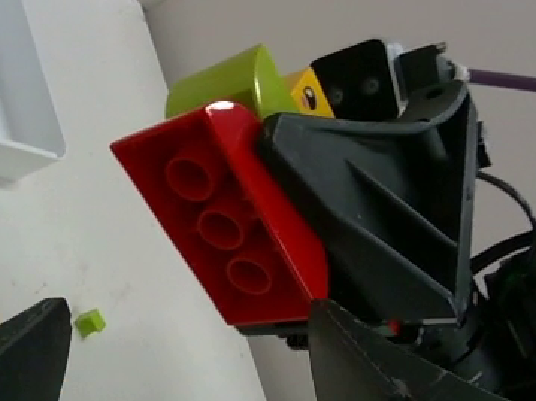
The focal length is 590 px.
Lateral avoidance of the long red plastic brick at pixel (236,230): which direction should the gripper move?

left

Would a person carrying the small green brick at pixel (90,321) over to the long red plastic brick at pixel (236,230) have to move it toward the right or the left side of the photo?

right

If the robot picked up the long red plastic brick at pixel (236,230), which way would it have to carry it in the image to reach the small green brick at pixel (90,321), down or up?

down

